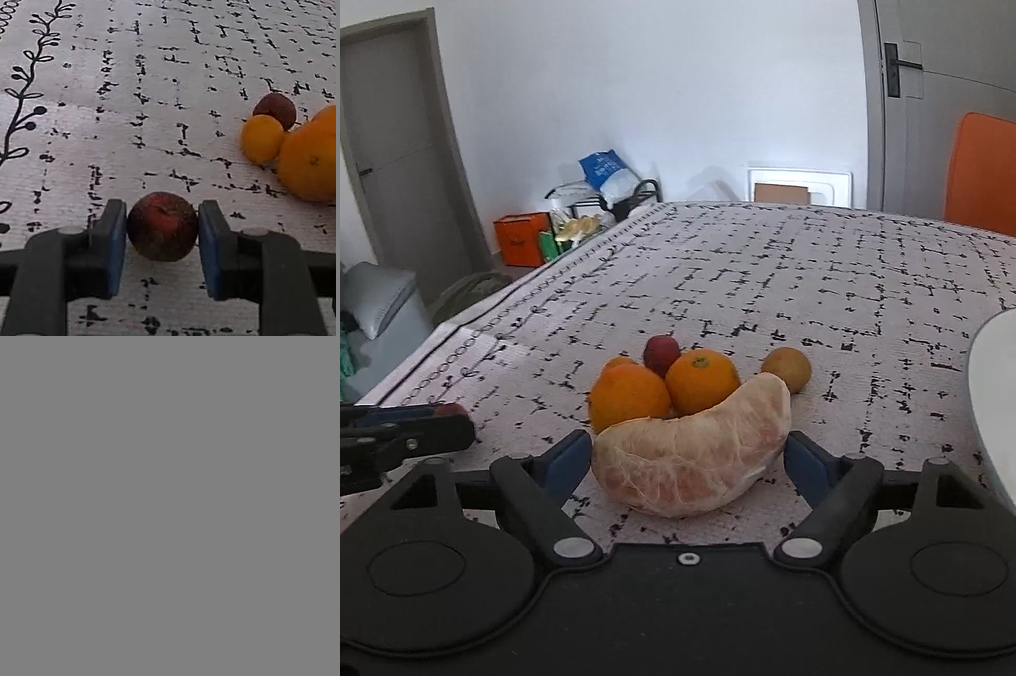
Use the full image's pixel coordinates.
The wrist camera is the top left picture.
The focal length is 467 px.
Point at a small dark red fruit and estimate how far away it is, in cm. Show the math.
Position in the image: (162, 225)
Edge pixels: (163, 191), (163, 262)
Size in the image = 262 - 191 = 71 px
Real size ≈ 2.2 cm
Depth = focal length * real size / size in the image = 467 * 2.2 / 71 = 14.5 cm
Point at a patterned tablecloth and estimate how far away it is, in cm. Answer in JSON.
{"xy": [107, 71], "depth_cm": 27.4}
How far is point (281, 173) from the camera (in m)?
0.217
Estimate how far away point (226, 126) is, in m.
0.262
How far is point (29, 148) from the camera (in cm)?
20.9
